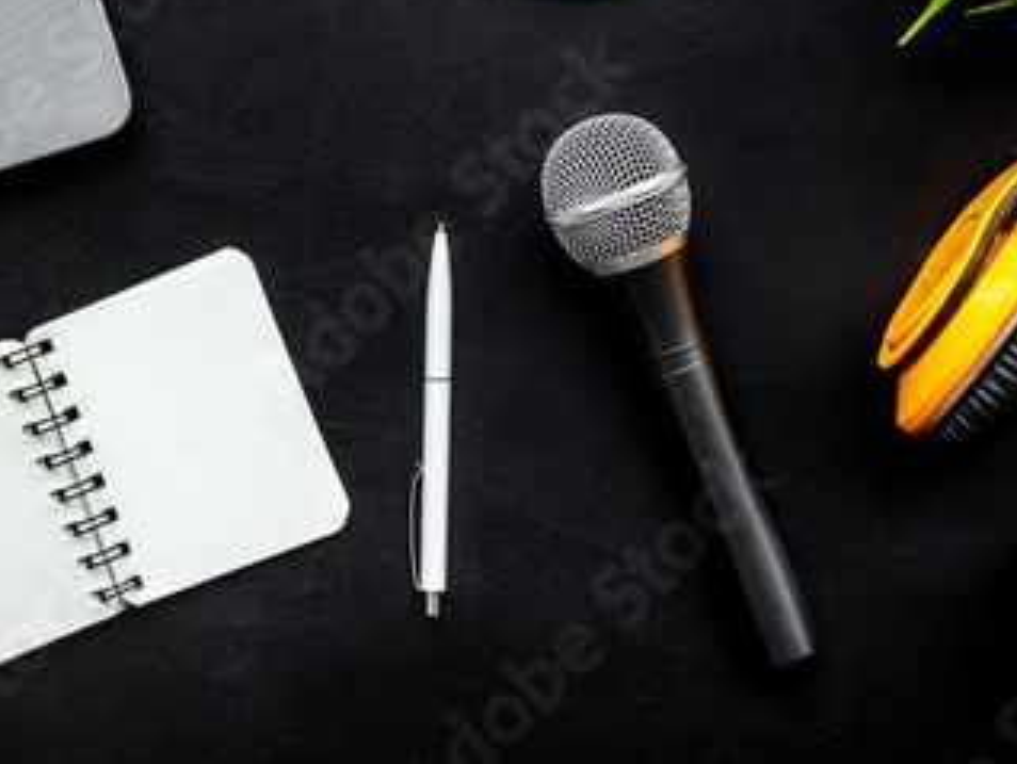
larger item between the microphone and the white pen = The microphone.
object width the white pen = 9 mm.
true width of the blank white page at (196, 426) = 82 mm.
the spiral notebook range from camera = 689 mm.
